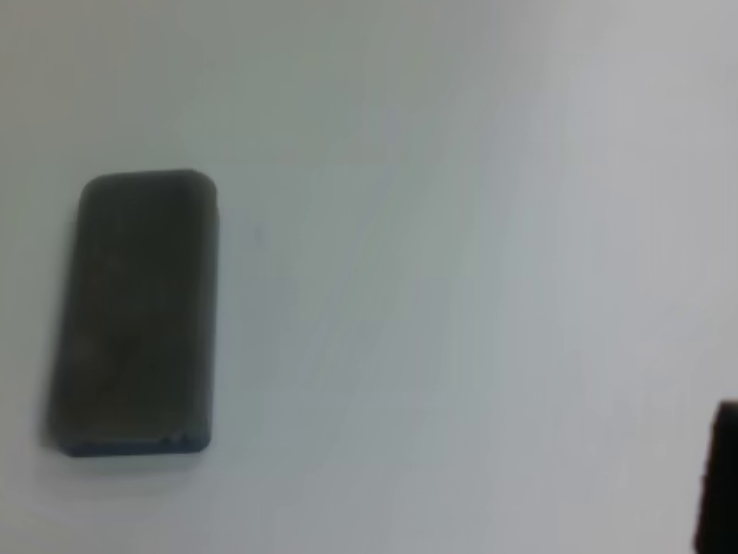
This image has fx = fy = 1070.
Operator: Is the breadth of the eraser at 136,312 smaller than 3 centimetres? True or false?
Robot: false
